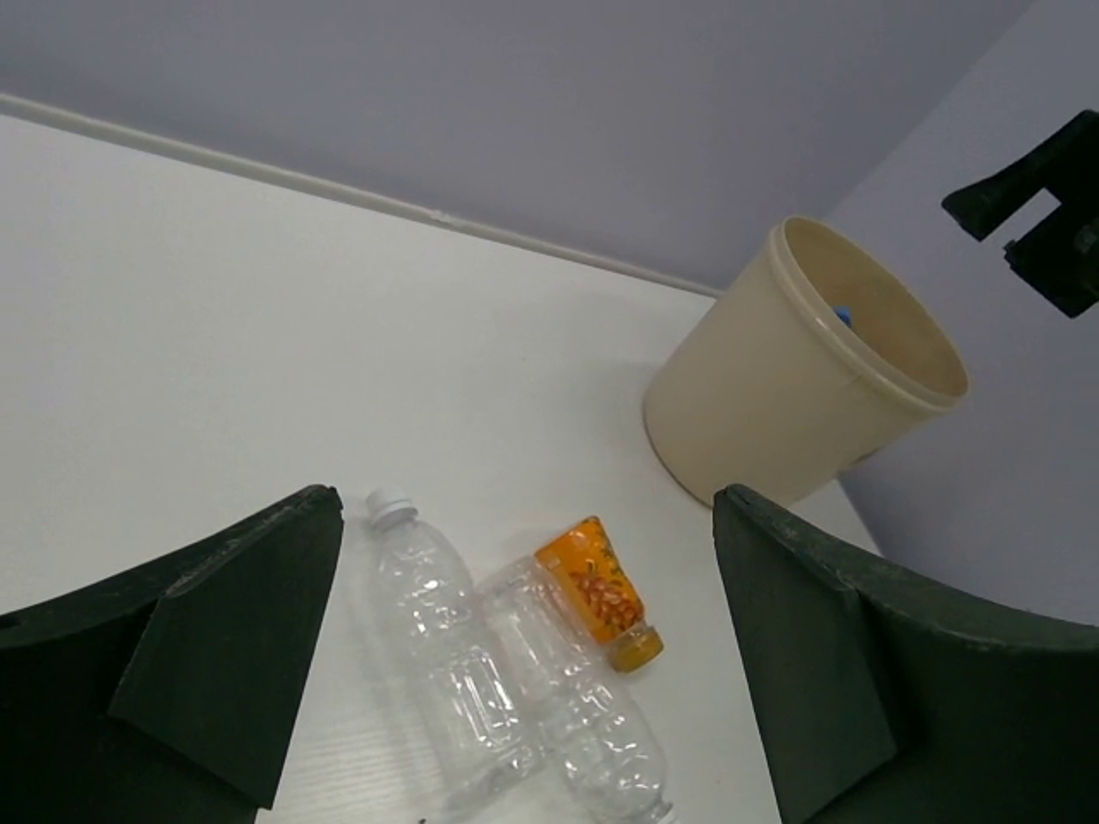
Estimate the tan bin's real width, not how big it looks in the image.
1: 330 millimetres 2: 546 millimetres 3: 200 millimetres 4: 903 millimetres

3: 200 millimetres

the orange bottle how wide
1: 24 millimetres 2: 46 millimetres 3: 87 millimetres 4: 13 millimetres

2: 46 millimetres

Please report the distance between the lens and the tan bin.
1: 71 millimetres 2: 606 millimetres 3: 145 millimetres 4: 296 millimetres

2: 606 millimetres

